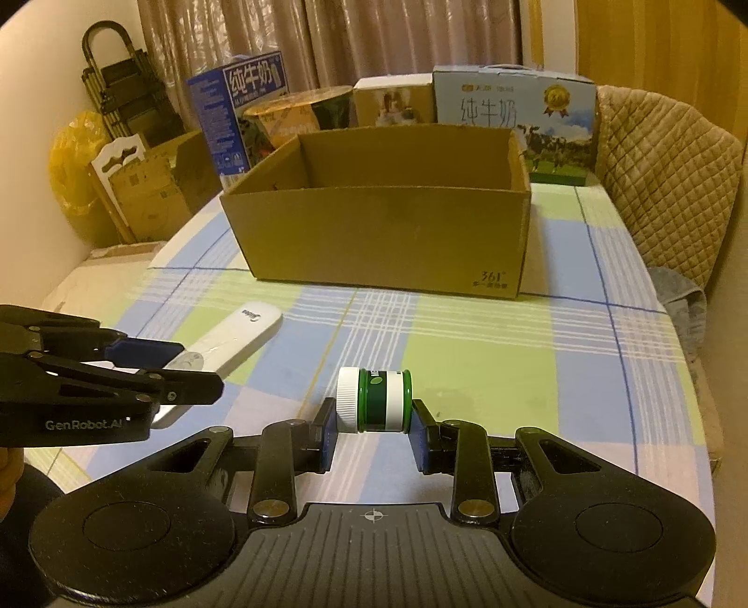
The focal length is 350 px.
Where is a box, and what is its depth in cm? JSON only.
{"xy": [427, 207], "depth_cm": 30.1}
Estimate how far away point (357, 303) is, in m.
0.389
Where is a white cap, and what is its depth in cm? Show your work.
Location: (346, 397)
Endpoints: (346, 432), (348, 367)
Size in pixels = √((348 - 346)² + (432 - 367)²) = 65 px
Actual size ≈ 2.5 cm
Distance = focal length × actual size / size in pixels = 350 × 2.5 / 65 = 13.5 cm
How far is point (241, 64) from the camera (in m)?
0.490
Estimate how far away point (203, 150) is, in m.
1.123
